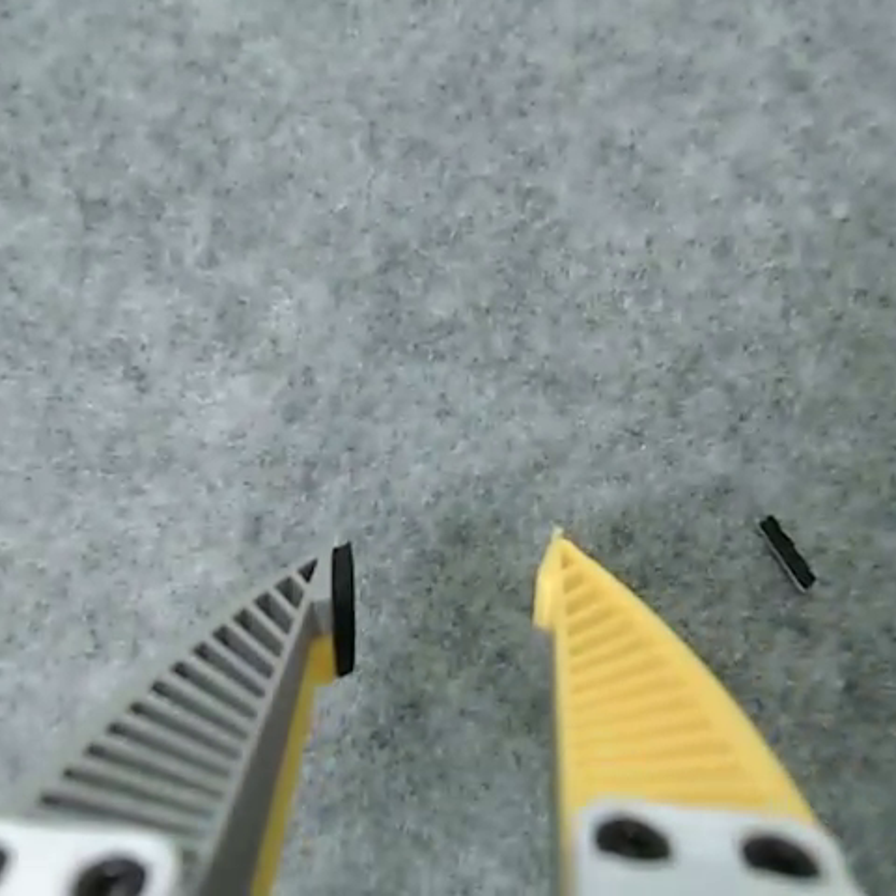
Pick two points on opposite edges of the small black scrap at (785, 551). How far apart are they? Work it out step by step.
Actual span: about 1.4 cm
Edges: (762, 517), (809, 587)
Span in the image = sqrt((809 - 762)^2 + (587 - 517)^2) = 84 px
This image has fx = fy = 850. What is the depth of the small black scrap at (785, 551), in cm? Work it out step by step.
Distance = focal length * actual span / span in the image = 850 * 1.4 / 84 = 14.2 cm
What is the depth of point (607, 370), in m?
0.14
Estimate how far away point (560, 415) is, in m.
0.14
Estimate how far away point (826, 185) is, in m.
0.14
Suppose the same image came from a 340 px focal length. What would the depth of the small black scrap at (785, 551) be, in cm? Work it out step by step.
Distance = focal length * actual span / span in the image = 340 * 1.4 / 84 = 5.7 cm
